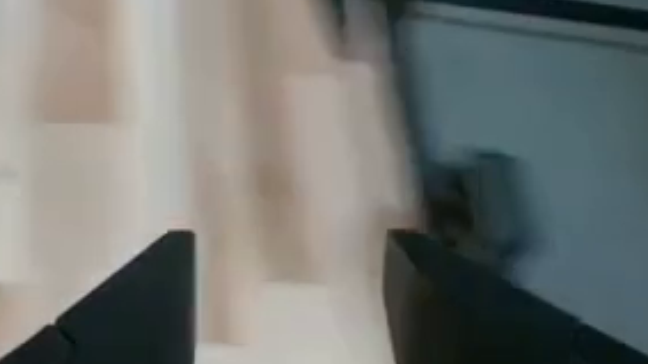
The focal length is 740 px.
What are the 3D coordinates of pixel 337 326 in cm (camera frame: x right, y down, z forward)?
(0.5, 6.2, 32.9)

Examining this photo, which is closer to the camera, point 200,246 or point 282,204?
point 200,246

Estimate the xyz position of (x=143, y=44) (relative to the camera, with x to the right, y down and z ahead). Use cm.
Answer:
(-8.9, -6.7, 35.2)

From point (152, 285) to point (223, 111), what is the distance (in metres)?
0.275

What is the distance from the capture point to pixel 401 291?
101mm

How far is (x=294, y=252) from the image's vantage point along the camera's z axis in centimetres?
33.6

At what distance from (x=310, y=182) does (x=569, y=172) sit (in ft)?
4.608

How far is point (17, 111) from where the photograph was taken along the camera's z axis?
313mm

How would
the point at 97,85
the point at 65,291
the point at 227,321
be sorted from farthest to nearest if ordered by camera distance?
the point at 97,85 > the point at 227,321 > the point at 65,291

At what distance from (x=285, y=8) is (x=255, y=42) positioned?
0.031 meters

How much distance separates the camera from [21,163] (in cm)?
30.4

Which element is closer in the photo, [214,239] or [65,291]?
[65,291]

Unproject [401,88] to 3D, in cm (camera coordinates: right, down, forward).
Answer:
(4.0, -5.0, 40.3)

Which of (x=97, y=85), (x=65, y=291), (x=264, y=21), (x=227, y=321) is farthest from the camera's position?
(x=264, y=21)

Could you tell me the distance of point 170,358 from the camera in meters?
0.081

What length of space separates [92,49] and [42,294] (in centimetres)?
12.2

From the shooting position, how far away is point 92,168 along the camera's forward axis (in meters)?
0.316

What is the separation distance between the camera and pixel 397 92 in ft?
1.311

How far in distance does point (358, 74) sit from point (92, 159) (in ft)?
0.493

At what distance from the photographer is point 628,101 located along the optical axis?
1.830m

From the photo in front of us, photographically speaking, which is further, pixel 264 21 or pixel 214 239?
pixel 264 21

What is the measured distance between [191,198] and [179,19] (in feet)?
0.325

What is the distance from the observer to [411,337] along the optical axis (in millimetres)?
97
